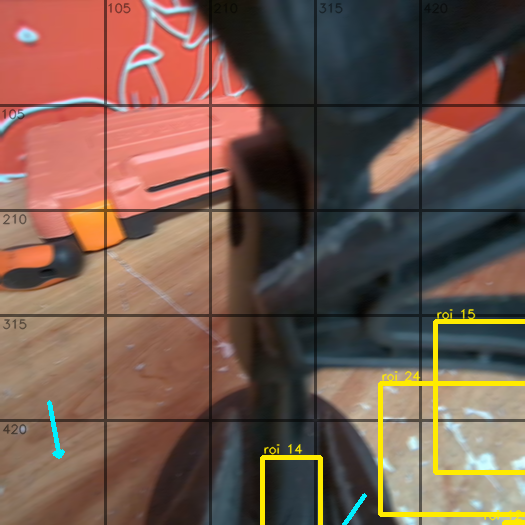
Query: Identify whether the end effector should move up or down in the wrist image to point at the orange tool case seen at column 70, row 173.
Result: up
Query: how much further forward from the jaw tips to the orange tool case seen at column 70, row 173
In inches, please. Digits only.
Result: 8.1
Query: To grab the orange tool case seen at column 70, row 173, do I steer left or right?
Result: left
